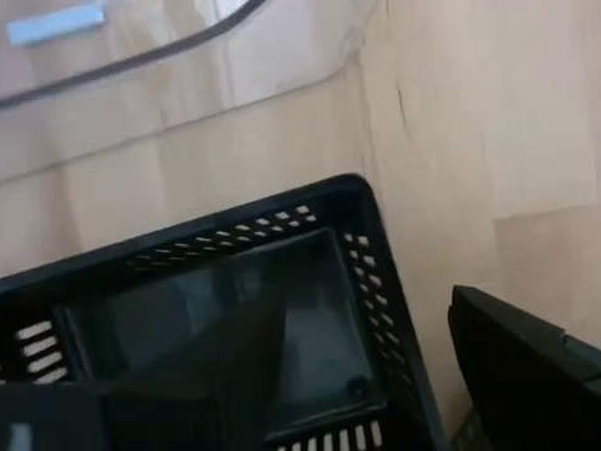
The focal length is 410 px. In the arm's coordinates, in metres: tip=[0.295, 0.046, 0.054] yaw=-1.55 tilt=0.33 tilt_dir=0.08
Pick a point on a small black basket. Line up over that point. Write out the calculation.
Small black basket: pixel (24, 326)
Going straight down, the gripper lands at: (364, 271)
Gap right in the image ≈ -0.141 m
Gap up in the image ≈ -0.024 m
Image right, in the arm's axes = (cos(yaw), sin(yaw)) = (cos(-1.55), sin(-1.55)) = (0.021, -1.000)
Image up, in the arm's axes = (-sin(yaw), cos(yaw)) = (1.000, 0.021)
Move = gap right × image right + gap up × image up = -0.141 × (0.021, -1.000) + (-0.024) × (1.000, 0.021) = (-0.027, 0.140) m
New position = tip + move = (0.295, 0.046) + (-0.027, 0.140) = (0.268, 0.186) m
Distance to move = √((-0.027)² + 0.140²) = 0.143 m
Lined up before the move (within 0.02 m)? 0.143 ≥ 0.02, so no
